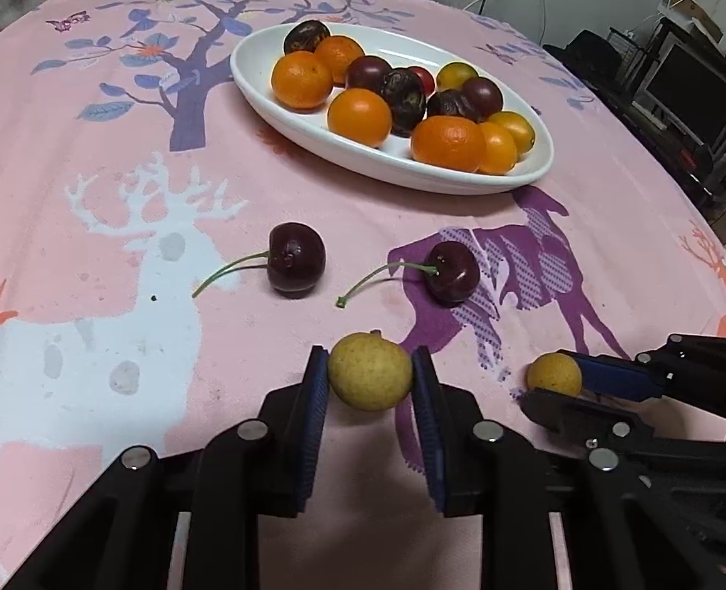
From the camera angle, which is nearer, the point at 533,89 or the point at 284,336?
the point at 284,336

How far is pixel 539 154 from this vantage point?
0.827ft

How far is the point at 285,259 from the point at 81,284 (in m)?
0.096

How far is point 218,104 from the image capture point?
227 millimetres

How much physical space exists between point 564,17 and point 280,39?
132.2 cm

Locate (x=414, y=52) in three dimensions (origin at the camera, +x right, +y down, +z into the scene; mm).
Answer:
(52, -243, 330)

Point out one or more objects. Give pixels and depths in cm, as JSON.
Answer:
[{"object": "small round yellow-brown longan", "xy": [369, 370], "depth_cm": 10.8}]

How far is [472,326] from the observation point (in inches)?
7.09

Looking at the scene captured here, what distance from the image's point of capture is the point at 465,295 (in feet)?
0.578

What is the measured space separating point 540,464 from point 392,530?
0.076m

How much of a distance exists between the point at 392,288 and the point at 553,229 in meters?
0.138

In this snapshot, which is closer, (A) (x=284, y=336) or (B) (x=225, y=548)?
(B) (x=225, y=548)

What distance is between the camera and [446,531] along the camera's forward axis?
0.121 metres

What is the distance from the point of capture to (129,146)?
19.1cm

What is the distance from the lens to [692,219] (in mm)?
322

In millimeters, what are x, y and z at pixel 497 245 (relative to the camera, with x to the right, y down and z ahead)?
(78, -28, 213)

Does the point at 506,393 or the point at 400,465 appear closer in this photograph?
the point at 400,465

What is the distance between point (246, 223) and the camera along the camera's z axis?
0.180m
